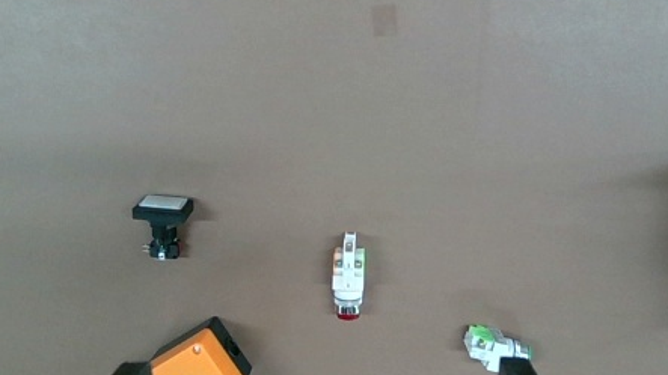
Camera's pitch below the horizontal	77 deg
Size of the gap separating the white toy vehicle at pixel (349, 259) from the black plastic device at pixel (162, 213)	14.4 cm
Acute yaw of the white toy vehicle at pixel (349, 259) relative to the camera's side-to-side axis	89 deg
